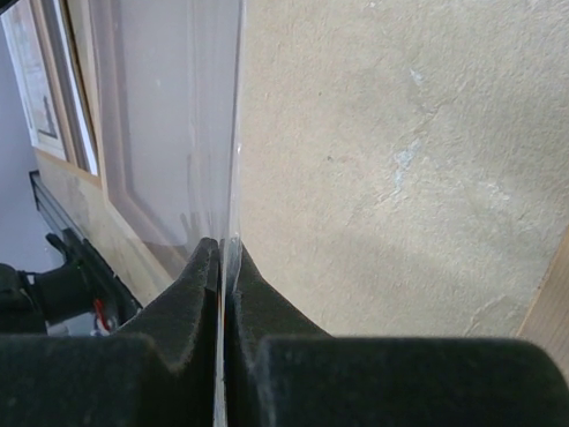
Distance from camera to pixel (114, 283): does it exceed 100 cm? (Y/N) N
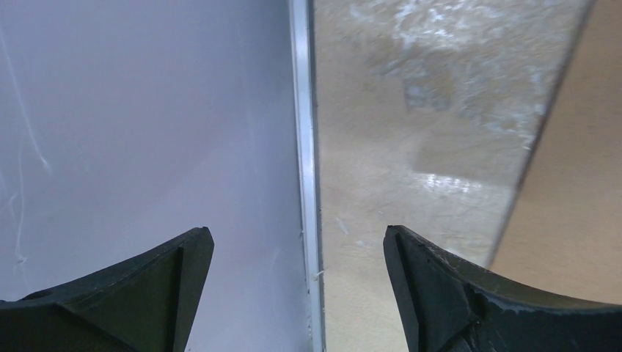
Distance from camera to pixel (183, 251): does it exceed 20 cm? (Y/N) N
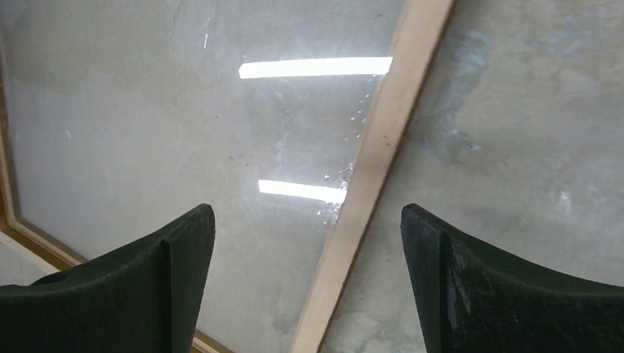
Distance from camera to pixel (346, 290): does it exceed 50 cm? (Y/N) N
